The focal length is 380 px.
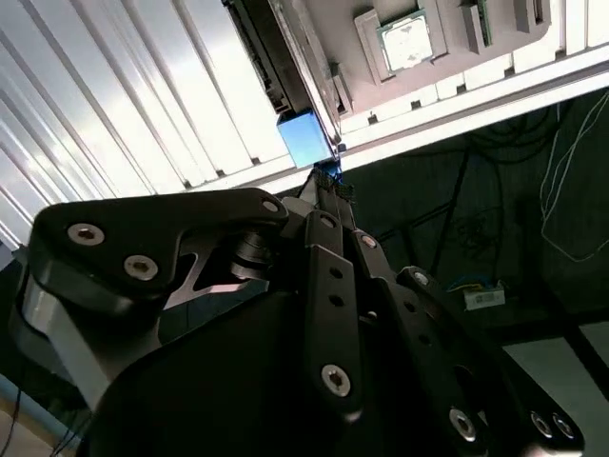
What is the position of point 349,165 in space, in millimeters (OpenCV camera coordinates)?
(46, -60, 371)

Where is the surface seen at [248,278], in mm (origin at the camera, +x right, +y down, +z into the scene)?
(-16, 15, 110)

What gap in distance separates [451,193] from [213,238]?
1309mm

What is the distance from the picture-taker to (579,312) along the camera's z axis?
156.6 centimetres

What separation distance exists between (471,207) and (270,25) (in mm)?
1292

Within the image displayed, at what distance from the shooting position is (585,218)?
1.322 meters

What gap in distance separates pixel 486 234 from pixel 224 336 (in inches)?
57.75

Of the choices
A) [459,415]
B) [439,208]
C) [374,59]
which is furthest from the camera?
[439,208]

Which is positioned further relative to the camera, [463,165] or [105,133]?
[463,165]

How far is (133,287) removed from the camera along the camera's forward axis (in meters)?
0.068

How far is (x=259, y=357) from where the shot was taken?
2.79 inches

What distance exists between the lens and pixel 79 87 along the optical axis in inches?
13.52

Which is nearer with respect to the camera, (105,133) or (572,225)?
(105,133)

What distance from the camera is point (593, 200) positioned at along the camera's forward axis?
128.2 cm

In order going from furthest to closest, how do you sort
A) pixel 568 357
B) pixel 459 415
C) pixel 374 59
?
pixel 568 357, pixel 374 59, pixel 459 415

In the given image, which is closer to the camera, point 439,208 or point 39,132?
point 39,132

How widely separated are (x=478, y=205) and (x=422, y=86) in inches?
43.69

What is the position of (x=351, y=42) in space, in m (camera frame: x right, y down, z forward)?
(0.039, -0.149, 0.303)

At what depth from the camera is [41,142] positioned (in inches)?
14.82

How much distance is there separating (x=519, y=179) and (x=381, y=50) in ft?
3.795

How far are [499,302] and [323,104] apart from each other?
1.596 meters

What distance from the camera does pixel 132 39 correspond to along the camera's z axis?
31.8 cm

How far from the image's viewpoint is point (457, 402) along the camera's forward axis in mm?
71
